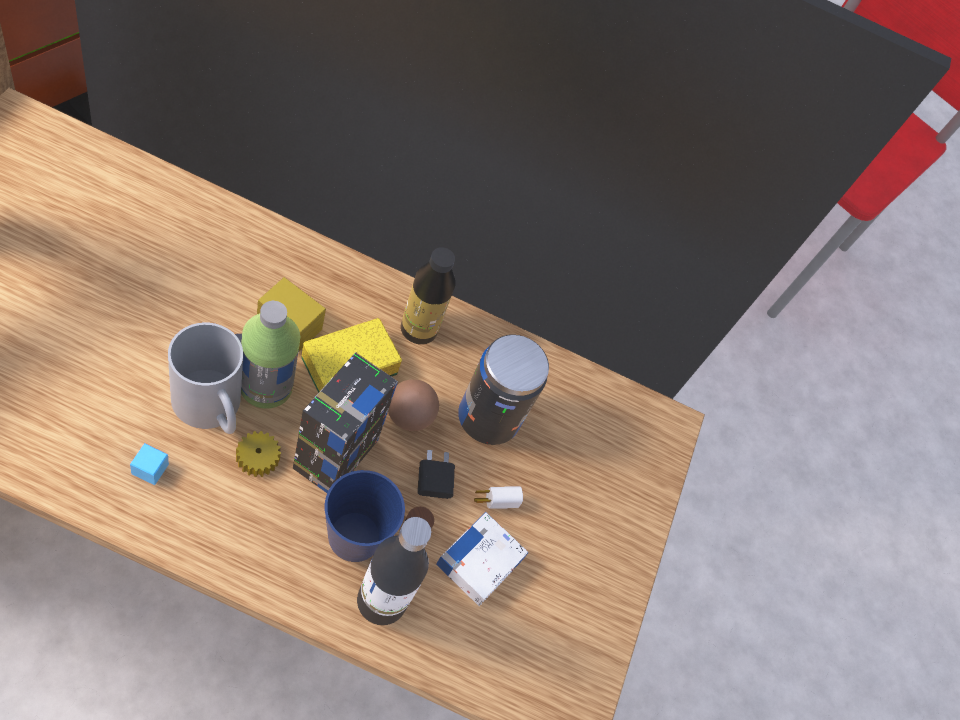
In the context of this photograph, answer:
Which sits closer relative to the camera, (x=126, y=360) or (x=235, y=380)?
(x=235, y=380)

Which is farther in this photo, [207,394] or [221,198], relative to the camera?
[221,198]

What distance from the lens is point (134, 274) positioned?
133.1 cm

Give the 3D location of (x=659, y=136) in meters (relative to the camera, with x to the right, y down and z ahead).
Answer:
(0.237, -0.295, 1.326)

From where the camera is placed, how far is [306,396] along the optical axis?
1.30 m

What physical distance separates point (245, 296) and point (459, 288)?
1.579 ft

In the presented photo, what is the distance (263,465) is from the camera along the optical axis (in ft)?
4.00

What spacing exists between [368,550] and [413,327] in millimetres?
332

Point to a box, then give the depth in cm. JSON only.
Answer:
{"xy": [482, 558], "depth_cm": 121.3}

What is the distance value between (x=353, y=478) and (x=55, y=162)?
0.64 metres

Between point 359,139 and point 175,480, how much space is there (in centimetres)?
61.7

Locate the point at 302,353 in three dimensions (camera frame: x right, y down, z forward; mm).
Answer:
(-232, -8, 1312)

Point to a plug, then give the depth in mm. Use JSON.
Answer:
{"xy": [501, 497], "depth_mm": 1258}

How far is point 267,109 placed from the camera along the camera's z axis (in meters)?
1.57

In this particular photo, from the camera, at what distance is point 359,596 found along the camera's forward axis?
116.3 centimetres

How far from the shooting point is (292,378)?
125.2cm

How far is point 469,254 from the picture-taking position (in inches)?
65.39

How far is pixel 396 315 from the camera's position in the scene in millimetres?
1394

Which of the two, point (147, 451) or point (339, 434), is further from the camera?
point (147, 451)
